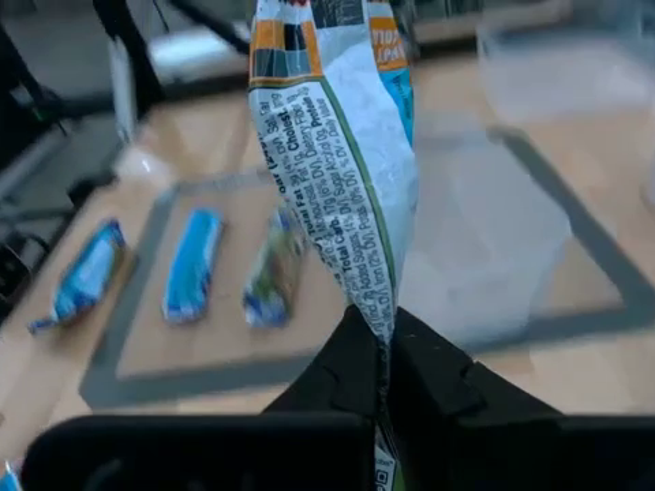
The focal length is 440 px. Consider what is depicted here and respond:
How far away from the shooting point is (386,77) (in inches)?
3.77

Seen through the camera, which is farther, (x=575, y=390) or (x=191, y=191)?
(x=191, y=191)

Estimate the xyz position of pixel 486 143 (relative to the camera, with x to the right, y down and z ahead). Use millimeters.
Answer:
(174, -111, 484)

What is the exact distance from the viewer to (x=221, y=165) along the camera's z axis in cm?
54.6

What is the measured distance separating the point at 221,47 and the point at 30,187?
2359mm

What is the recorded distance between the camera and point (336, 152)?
3.43 inches

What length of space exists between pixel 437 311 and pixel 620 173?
242mm

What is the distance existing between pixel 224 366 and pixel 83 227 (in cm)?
28.5

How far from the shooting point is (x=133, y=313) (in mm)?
373

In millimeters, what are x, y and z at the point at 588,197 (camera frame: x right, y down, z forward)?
(233, -43, 389)

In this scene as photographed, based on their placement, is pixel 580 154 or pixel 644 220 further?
pixel 580 154

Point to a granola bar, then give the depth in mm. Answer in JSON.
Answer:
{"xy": [336, 150], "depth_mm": 87}

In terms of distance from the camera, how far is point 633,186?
39.0 cm

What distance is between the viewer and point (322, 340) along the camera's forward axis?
31.7 centimetres

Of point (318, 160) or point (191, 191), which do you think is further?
point (191, 191)

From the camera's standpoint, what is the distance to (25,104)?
0.755 metres

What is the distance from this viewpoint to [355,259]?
0.089 m

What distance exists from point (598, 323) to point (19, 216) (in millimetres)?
2714
